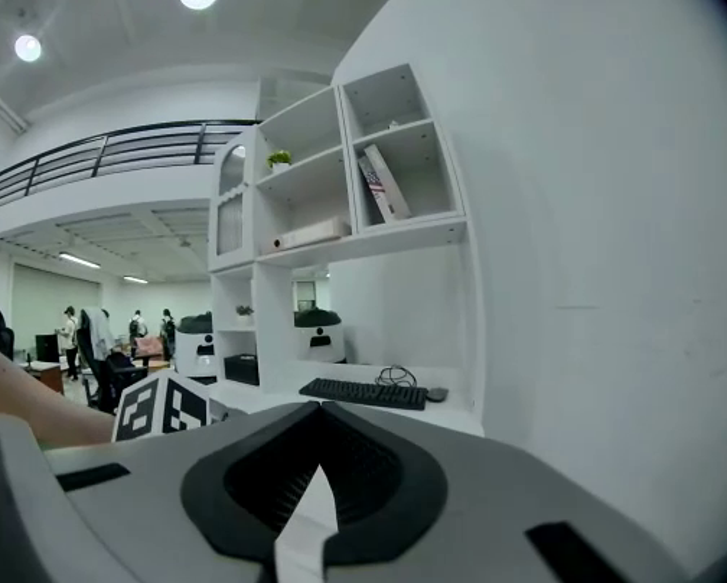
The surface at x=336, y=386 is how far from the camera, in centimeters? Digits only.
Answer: 76.9
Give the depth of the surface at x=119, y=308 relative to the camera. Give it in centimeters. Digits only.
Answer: 321.0
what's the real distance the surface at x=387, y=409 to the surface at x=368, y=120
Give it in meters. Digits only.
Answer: 1.130
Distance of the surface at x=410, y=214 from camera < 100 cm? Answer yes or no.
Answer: yes
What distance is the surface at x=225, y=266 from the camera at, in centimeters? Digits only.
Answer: 77.0
